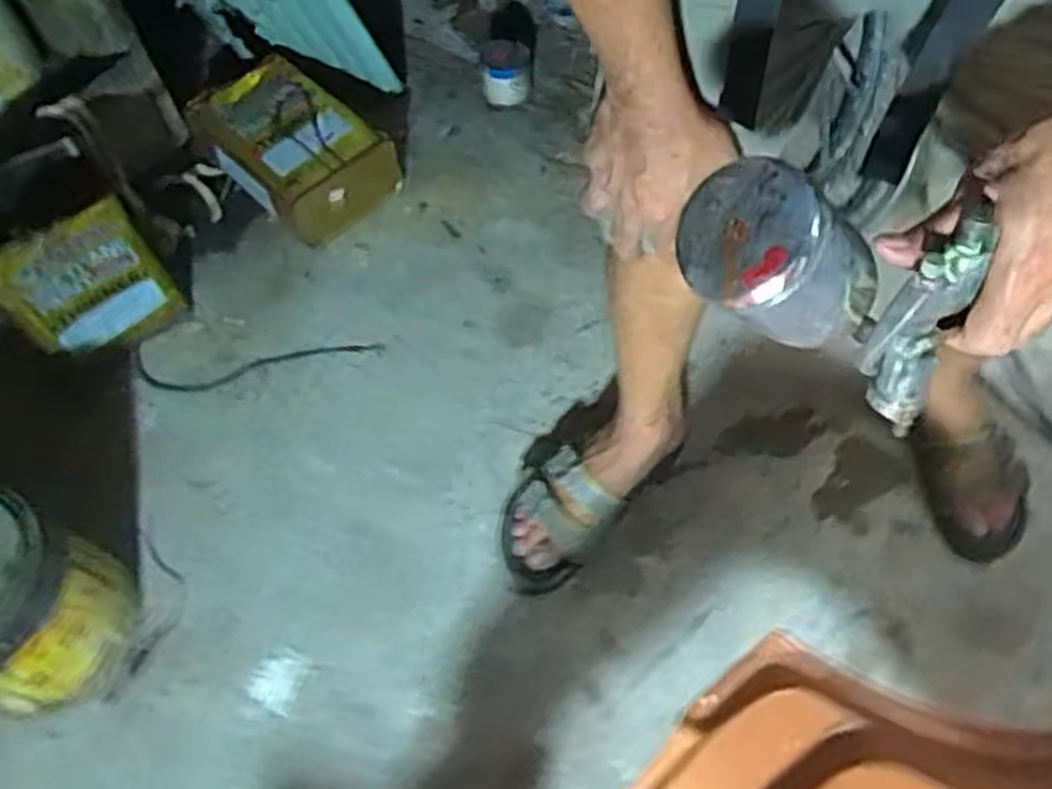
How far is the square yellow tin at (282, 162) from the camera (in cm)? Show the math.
Opposite edges: (228, 83), (369, 213)
True size: about 27.0 cm
Apparent size = sqrt((369 - 228)^2 + (213 - 83)^2) = 192 px
Focal length: about 900 px
Distance from the camera = focal length * true size / apparent size = 900 * 27.0 / 192 = 126.6 cm
